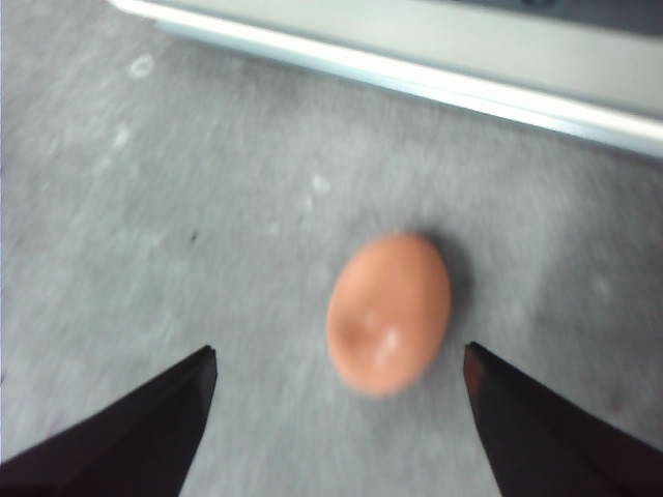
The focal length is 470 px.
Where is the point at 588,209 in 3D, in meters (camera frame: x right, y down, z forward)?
(0.097, -0.015, 0.184)

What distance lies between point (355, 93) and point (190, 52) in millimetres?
105

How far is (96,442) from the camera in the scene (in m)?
0.077

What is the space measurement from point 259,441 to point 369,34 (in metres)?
0.170

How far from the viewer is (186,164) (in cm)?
24.2

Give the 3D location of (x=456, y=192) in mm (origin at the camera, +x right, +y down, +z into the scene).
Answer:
(50, -24, 200)

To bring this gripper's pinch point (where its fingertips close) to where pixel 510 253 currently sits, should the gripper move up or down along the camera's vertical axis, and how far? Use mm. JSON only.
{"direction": "up", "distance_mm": 27}

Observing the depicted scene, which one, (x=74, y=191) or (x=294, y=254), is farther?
(x=74, y=191)

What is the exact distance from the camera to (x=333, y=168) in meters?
0.219

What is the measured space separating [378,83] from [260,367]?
13.6cm

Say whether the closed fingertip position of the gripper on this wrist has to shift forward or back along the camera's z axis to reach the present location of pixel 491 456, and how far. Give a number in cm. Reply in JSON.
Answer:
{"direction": "back", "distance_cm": 1.7}

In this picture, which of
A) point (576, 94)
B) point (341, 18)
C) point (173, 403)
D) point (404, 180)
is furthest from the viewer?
point (404, 180)

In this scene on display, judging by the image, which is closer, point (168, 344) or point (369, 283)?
point (369, 283)

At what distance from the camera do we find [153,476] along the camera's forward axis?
9.0 cm

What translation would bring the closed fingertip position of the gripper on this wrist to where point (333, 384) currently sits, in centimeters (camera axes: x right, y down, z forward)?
(-0.4, 2.7, 6.8)

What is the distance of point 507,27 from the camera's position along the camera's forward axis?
0.149 metres

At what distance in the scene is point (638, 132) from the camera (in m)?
0.159

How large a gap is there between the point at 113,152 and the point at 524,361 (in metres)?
0.230

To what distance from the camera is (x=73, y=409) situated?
21.8 cm

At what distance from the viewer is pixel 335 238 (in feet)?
0.684

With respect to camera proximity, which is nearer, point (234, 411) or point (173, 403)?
point (173, 403)

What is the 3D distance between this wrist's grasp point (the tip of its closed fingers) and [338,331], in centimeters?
4.4

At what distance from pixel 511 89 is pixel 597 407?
117 millimetres

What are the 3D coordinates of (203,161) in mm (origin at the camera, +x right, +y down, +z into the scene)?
(-70, -44, 240)

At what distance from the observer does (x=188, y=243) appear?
0.228m

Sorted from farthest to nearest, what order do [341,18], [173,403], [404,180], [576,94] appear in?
[404,180] → [341,18] → [576,94] → [173,403]

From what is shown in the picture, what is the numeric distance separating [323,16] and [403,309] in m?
0.121
